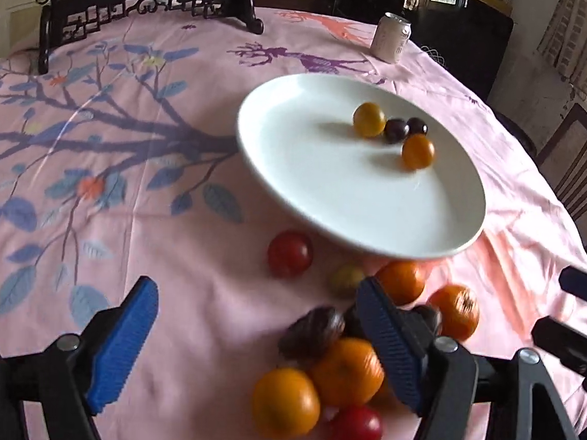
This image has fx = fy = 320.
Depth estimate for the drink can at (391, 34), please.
49.0 cm.
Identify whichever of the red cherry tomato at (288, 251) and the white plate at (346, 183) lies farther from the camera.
the white plate
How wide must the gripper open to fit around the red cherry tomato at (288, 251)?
Close to 2.9 cm.
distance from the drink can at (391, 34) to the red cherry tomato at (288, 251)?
About 49.5 cm apart.
